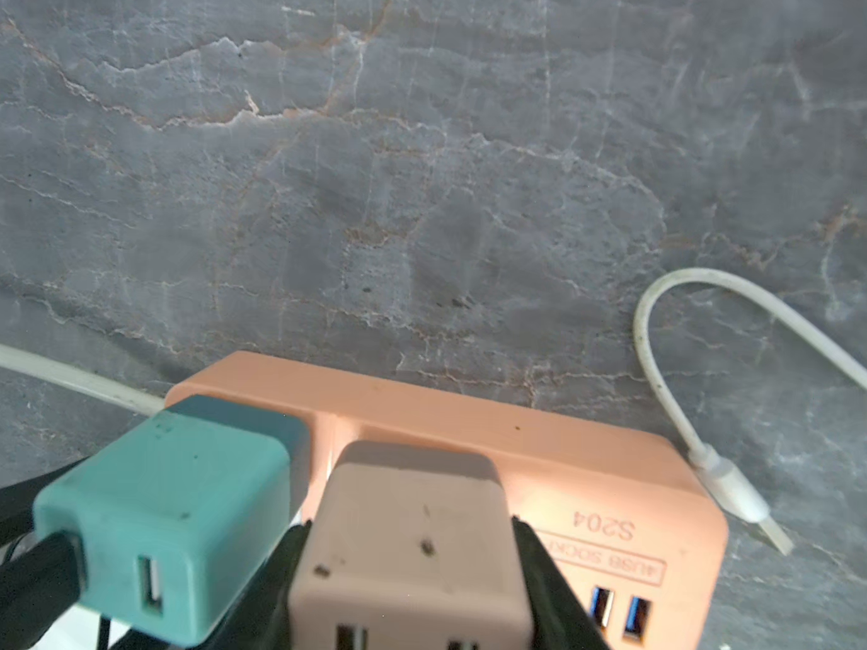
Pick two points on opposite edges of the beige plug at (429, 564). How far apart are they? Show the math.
Actual size ≈ 3.7 cm
Opposite edges: (297, 564), (520, 564)
Size in pixels = 520 - 297 = 223 px
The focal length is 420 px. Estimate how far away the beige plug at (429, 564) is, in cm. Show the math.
Distance from the camera = focal length · actual size / size in pixels = 420 · 3.7 / 223 = 7.0 cm
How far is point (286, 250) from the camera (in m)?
0.147
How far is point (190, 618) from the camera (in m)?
0.080
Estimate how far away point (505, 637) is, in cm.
6.3
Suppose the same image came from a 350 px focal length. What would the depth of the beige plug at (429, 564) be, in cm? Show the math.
Distance from the camera = focal length · actual size / size in pixels = 350 · 3.7 / 223 = 5.8 cm
